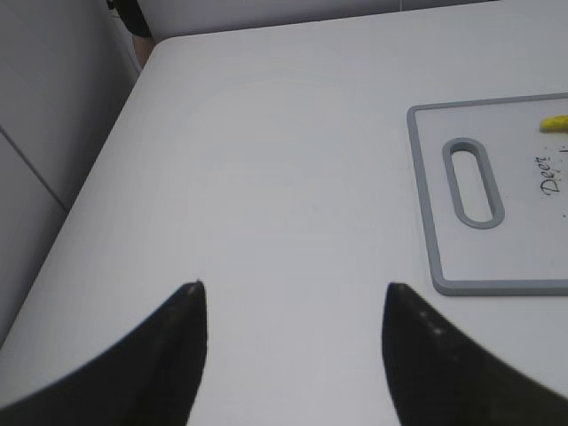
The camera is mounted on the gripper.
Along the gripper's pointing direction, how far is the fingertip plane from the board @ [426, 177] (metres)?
0.304 m
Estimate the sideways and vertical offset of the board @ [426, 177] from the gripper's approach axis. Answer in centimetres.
right 13.1 cm, then down 5.6 cm
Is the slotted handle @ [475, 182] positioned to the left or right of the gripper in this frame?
right
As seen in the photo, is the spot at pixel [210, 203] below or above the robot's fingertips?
above
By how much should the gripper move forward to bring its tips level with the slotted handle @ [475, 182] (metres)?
0.293 m
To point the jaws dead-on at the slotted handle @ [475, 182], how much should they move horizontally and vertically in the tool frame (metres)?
right 0.174 m, then down 0.057 m
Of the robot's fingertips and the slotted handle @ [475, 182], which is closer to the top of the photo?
the slotted handle @ [475, 182]
